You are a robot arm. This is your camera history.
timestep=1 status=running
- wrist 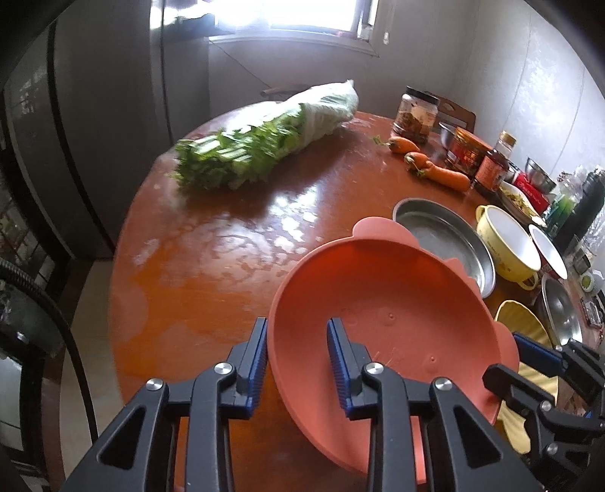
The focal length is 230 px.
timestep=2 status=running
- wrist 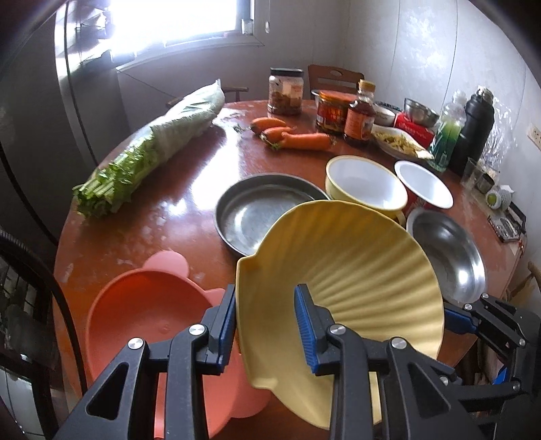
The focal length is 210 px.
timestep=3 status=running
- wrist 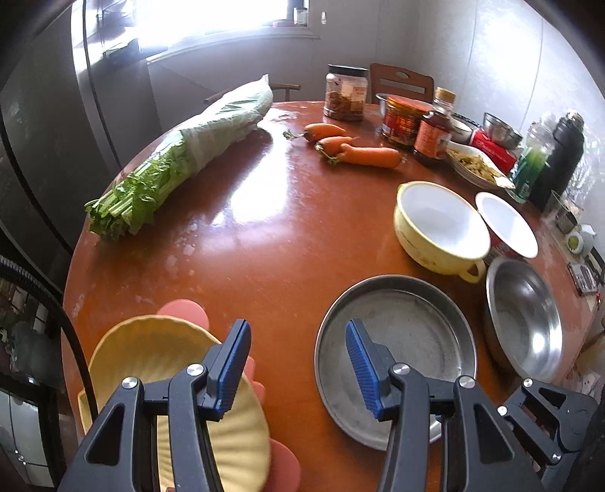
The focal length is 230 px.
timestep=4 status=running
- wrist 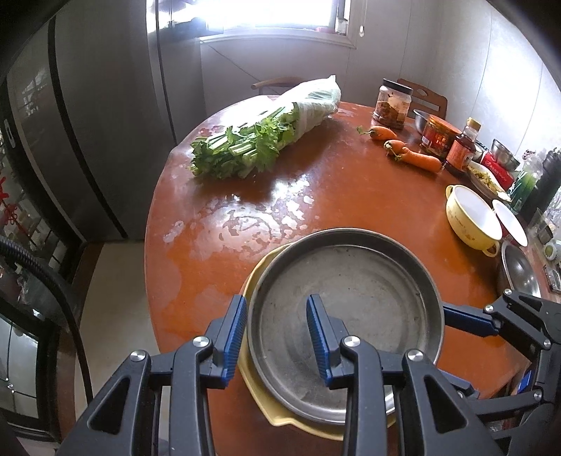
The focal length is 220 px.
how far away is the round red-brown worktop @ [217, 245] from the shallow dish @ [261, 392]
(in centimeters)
15
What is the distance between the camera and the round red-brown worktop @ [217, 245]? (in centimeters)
21
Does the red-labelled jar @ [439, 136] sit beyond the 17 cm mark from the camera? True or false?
True.
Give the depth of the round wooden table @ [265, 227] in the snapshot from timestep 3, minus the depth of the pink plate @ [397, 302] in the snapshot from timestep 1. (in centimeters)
10
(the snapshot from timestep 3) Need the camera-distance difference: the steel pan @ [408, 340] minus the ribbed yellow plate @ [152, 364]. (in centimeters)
3
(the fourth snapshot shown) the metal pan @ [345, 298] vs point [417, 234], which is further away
point [417, 234]
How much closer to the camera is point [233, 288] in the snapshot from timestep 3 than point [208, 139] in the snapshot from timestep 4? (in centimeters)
5
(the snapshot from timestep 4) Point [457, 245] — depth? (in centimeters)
23
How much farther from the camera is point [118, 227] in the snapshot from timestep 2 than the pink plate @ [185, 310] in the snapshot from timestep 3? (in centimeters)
8
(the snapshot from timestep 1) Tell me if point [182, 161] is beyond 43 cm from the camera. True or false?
False.
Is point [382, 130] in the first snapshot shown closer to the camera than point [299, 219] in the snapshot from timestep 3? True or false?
False.
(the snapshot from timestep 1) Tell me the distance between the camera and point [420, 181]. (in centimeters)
33
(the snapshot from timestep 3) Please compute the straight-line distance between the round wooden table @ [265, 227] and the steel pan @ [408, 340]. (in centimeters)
18
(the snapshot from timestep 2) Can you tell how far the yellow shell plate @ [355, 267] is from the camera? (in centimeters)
14
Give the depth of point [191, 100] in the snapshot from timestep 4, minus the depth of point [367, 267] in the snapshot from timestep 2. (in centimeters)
70
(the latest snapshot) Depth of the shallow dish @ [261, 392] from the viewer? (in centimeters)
10
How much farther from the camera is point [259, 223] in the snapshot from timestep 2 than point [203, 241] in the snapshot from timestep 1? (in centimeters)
5
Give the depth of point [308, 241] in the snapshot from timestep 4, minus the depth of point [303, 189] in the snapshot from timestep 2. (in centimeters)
-11
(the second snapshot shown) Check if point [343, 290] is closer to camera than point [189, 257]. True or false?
True.
